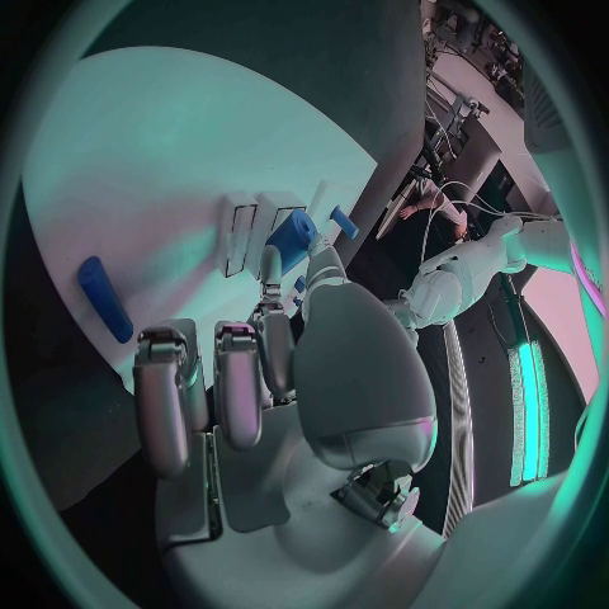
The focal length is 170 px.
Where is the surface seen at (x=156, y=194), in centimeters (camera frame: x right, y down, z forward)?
(-7.2, -4.4, 6.1)

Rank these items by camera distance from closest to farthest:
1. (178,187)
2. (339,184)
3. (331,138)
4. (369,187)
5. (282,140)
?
(178,187) → (282,140) → (331,138) → (339,184) → (369,187)

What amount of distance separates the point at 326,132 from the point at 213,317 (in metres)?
0.187

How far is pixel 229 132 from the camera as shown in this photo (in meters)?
0.070

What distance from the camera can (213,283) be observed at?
142 mm

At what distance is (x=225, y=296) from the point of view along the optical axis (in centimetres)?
16.9

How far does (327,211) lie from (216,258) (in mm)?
154

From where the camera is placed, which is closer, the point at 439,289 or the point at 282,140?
the point at 282,140

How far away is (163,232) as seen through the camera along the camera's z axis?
0.076 metres

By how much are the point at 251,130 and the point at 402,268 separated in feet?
9.446

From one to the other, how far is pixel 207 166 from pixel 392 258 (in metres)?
2.823

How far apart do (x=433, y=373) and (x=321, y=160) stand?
2.316 m

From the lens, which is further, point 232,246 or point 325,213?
point 325,213

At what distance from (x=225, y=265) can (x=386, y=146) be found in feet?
1.020

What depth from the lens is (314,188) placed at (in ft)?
0.539

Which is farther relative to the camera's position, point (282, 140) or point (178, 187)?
point (282, 140)

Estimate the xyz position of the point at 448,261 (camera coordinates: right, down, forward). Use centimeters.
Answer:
(30.7, -7.0, 26.9)

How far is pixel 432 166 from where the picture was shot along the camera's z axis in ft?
1.724

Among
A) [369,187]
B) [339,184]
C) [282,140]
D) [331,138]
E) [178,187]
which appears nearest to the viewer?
[178,187]

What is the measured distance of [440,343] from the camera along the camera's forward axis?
7.090ft

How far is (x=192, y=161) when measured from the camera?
0.066 m

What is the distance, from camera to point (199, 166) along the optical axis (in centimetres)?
7.1

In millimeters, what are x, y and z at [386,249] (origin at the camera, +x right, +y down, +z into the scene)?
(1337, -682, 2390)
